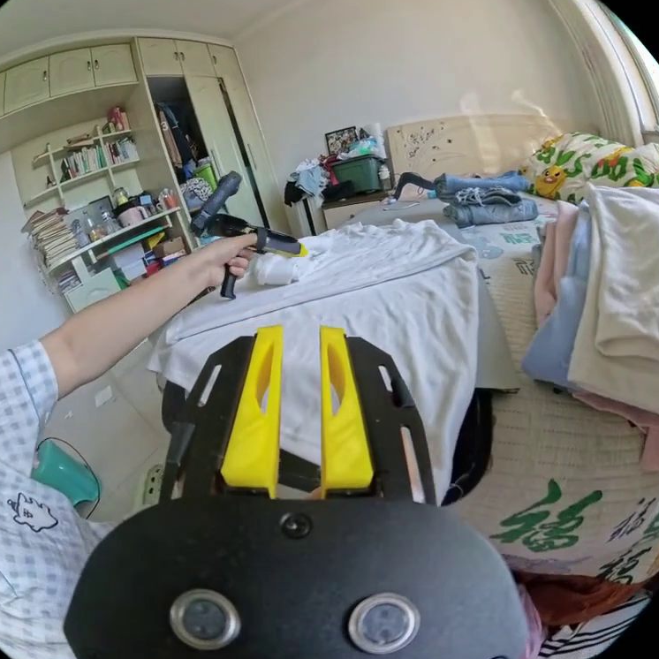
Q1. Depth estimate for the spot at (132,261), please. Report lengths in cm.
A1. 203.4 centimeters.

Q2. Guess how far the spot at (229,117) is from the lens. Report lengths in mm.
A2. 2277 millimeters.

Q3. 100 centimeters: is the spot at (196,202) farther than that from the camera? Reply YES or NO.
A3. YES.

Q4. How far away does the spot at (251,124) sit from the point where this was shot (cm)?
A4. 252.8 centimeters.

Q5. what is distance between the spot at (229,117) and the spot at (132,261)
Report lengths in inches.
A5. 85.5 inches.

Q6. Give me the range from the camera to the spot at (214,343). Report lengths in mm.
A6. 390 millimeters.

